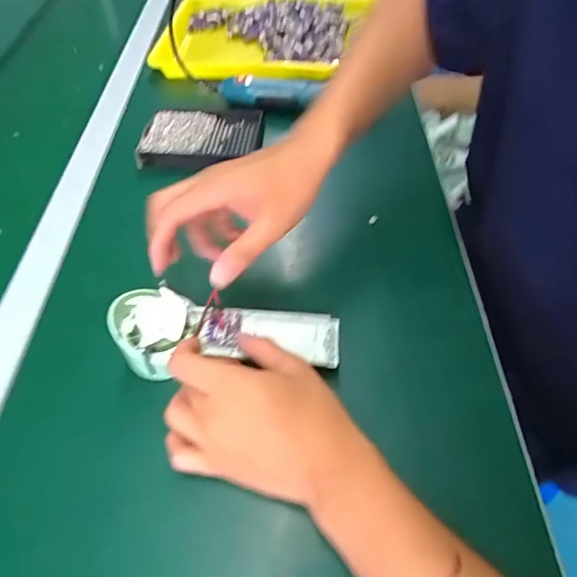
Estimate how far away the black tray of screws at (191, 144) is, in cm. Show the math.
Edge pixels: (138, 140), (262, 141)
Real size ~ 15.2 cm
Size in the image = sqrt((262 - 138)**2 + (141 - 140)**2) = 124 px
Focal length ~ 450 px
Depth = focal length * real size / size in the image = 450 * 15.2 / 124 = 55.2 cm
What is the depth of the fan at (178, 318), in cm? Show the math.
Edge pixels: (110, 336), (338, 318)
Real size ~ 18.4 cm
Size in the image = sqrt((338 - 110)**2 + (336 - 318)**2) = 229 px
Depth = focal length * real size / size in the image = 450 * 18.4 / 229 = 36.2 cm
